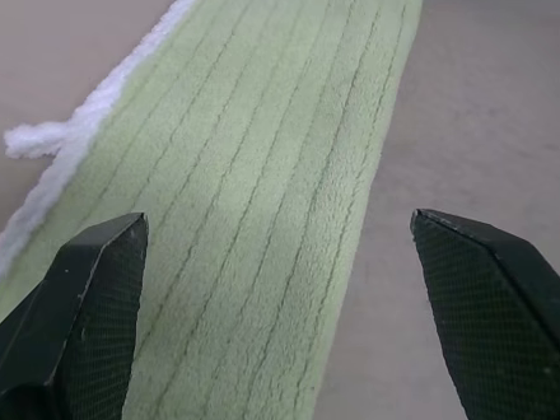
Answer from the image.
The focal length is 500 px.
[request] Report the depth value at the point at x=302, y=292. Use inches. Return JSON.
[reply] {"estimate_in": 6.3}
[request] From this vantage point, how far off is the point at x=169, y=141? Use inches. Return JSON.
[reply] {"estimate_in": 7.0}
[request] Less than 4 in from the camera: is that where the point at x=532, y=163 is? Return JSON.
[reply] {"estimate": false}
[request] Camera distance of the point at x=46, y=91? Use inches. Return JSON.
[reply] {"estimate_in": 6.9}
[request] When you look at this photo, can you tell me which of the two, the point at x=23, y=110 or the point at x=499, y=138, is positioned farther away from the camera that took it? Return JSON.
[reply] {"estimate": "point at x=499, y=138"}
